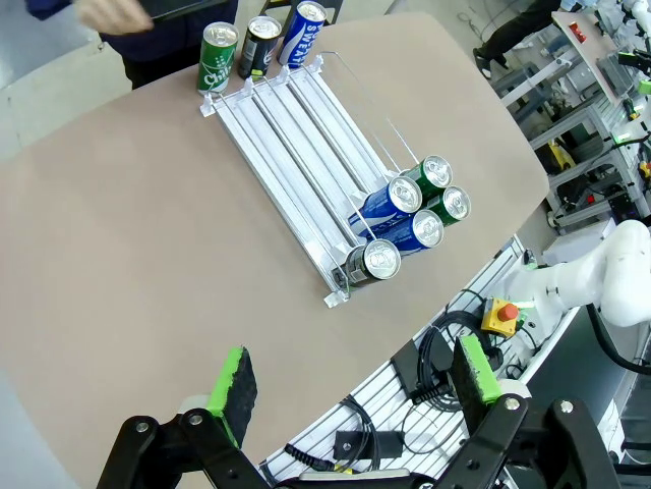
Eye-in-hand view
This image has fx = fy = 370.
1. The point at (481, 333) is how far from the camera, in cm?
~82.1 centimetres
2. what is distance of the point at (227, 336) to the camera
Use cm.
~49.3 centimetres
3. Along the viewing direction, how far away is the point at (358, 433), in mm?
~662 millimetres
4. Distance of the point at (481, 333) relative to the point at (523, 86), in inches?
~76.3 inches
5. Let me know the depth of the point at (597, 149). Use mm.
~2067 millimetres
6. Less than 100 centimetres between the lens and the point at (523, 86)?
No
